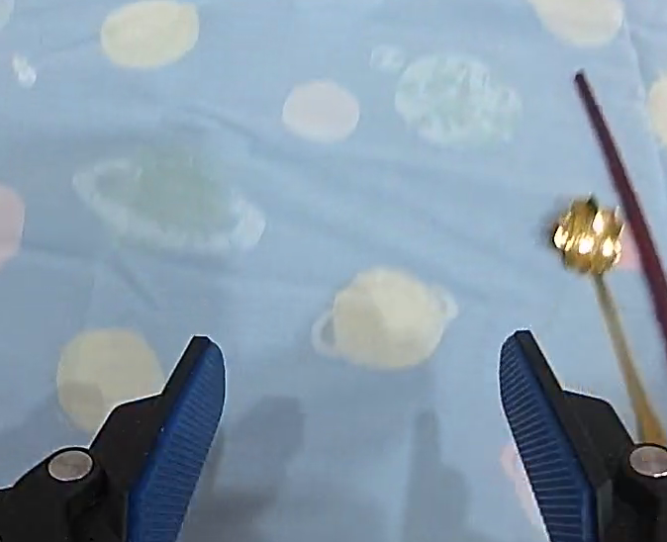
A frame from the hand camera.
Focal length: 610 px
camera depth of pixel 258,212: 20.9 centimetres
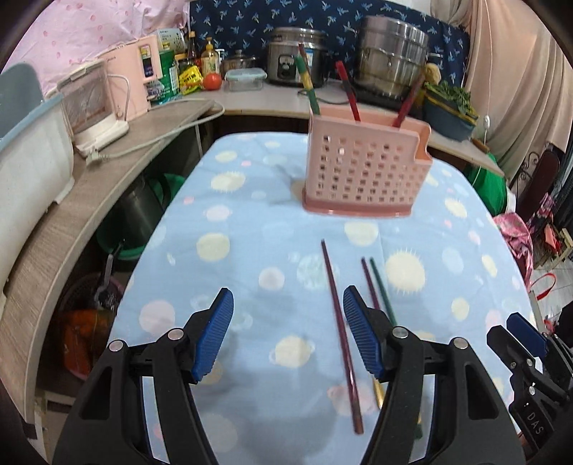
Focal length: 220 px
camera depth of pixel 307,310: 22.8 centimetres
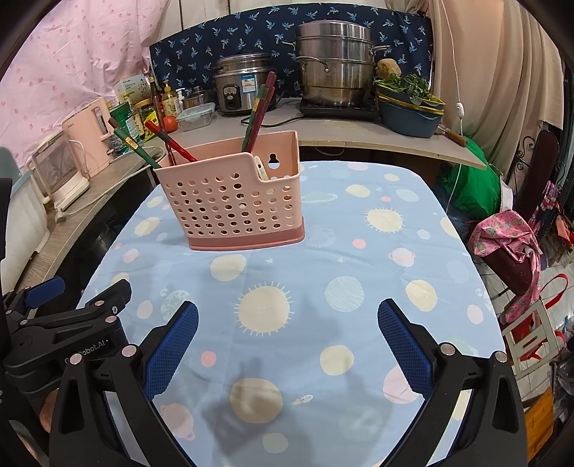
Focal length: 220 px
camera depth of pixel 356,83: 57.5 centimetres
